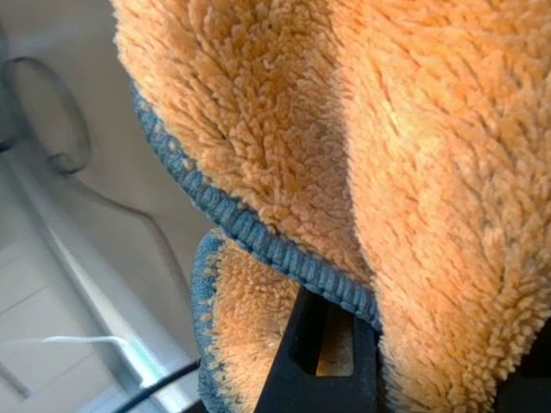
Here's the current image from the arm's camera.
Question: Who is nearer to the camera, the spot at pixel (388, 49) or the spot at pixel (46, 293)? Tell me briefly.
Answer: The spot at pixel (388, 49) is closer to the camera.

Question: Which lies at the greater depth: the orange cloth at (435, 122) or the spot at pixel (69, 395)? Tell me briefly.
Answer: The spot at pixel (69, 395) is further.

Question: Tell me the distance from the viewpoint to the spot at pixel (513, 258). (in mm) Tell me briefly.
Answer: About 64 millimeters from the camera.

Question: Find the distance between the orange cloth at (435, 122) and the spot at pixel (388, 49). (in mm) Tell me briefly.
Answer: 10 millimeters

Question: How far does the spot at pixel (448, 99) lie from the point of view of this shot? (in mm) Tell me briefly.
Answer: The camera is 62 millimeters from the spot at pixel (448, 99).

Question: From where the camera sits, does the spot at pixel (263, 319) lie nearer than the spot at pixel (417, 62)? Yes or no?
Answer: No.

